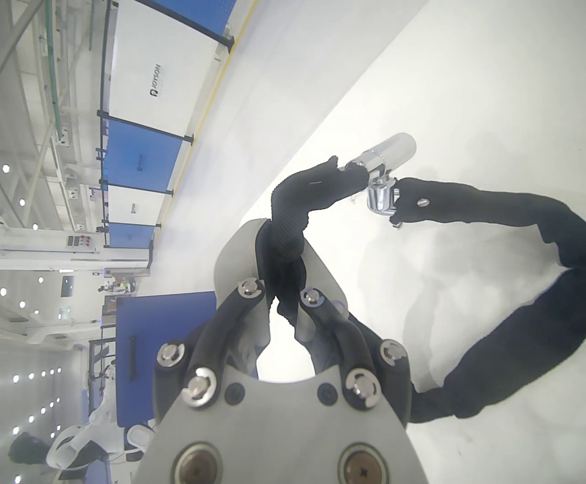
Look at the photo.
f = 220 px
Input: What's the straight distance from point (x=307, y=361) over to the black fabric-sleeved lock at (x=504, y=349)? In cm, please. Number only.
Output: 21.8
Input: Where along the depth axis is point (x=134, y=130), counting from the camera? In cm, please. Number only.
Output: 299.0
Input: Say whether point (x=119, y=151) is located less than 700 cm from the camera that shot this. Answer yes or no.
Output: Yes.
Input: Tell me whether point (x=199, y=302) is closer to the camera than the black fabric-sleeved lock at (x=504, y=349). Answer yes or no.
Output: No.
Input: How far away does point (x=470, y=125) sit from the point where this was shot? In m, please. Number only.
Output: 0.166
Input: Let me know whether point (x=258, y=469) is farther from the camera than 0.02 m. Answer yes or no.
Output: Yes.
